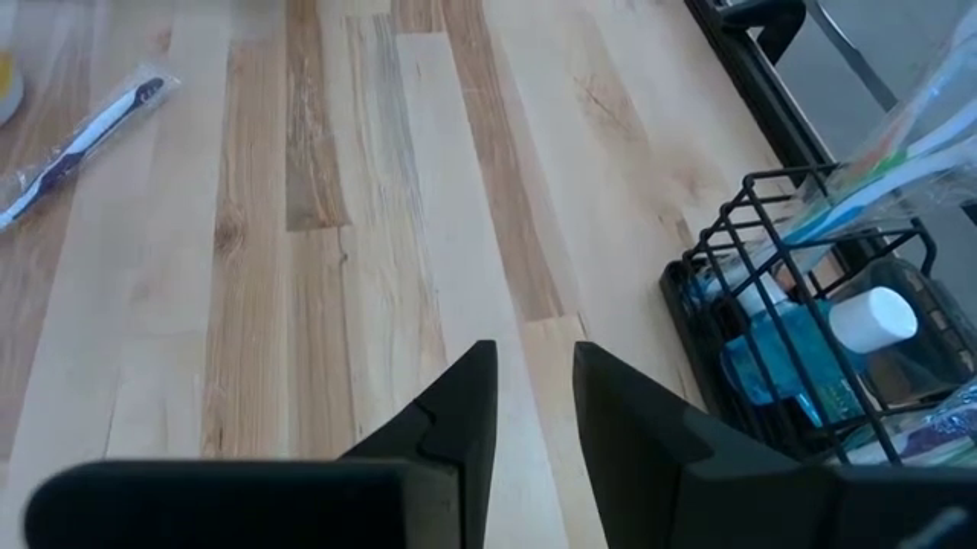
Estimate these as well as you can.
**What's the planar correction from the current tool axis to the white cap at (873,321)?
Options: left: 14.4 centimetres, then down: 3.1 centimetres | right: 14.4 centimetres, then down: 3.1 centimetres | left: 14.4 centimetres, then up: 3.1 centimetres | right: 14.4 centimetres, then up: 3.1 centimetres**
right: 14.4 centimetres, then down: 3.1 centimetres

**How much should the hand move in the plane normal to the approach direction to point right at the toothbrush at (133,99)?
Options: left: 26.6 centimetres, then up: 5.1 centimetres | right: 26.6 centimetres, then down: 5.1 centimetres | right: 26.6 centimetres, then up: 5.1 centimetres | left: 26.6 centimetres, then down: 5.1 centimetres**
left: 26.6 centimetres, then up: 5.1 centimetres

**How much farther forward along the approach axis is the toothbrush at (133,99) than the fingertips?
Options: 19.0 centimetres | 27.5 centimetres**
27.5 centimetres

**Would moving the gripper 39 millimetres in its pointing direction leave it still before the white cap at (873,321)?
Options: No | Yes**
Yes

